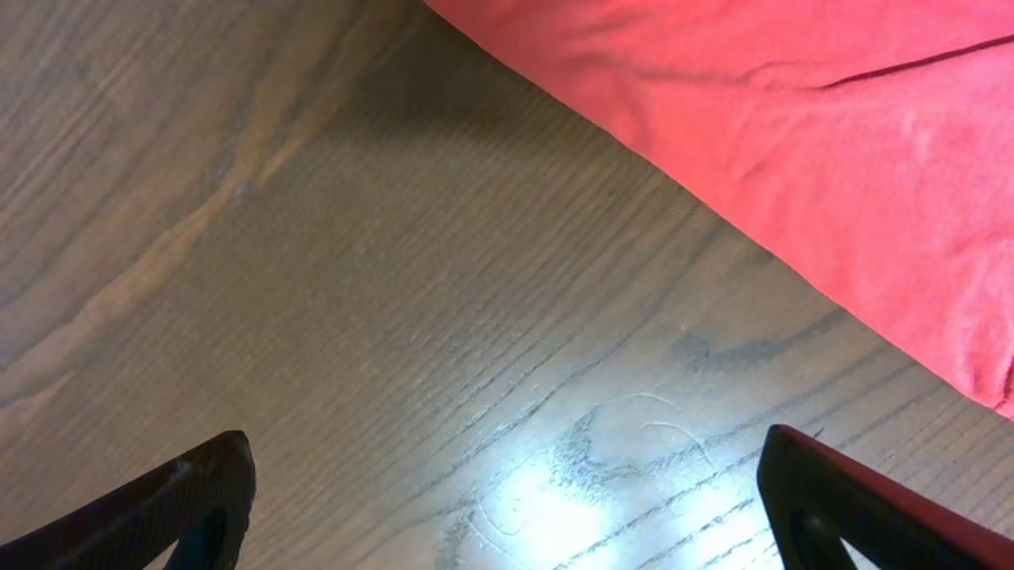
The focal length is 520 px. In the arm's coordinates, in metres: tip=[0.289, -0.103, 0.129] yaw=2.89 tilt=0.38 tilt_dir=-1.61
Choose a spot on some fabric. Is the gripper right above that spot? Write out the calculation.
Fabric: pixel (818, 110)
Going straight down, the gripper lands at: (530, 342)
Error right in the image ≈ 0.119 m
Error up in the image ≈ 0.100 m
Image right, in the arm's axes = (cos(yaw), sin(yaw)) = (cos(2.89), sin(2.89)) = (-0.969, 0.249)
Image up, in the arm's axes = (-sin(yaw), cos(yaw)) = (-0.249, -0.969)
Move = error right × image right + error up × image up = 0.119 × (-0.969, 0.249) + 0.100 × (-0.249, -0.969) = (-0.140, -0.067) m
Target = tip + move = (0.289, -0.103) + (-0.140, -0.067) = (0.149, -0.170) m
Distance to move = √((-0.140)² + (-0.067)²) = 0.155 m
Lined up (within 0.02 m)? 0.155 ≥ 0.02, so no
